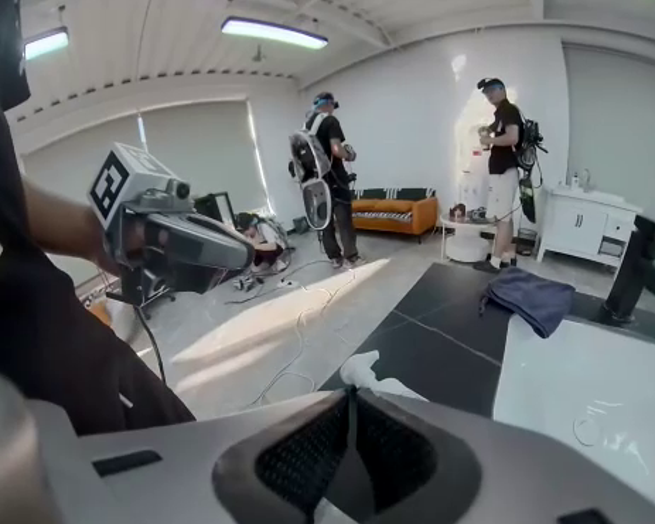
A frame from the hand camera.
* **Distance (the spot at pixel (275,395), the spot at pixel (378,169)) (m):** 3.26
* **the spot at pixel (378,169) distance from viewpoint (m):** 3.19
* **est. distance the spot at pixel (484,249) to the spot at pixel (514,159) (m):** 0.95
* **depth offset the spot at pixel (388,232) relative to the spot at pixel (275,395) (m):** 2.16
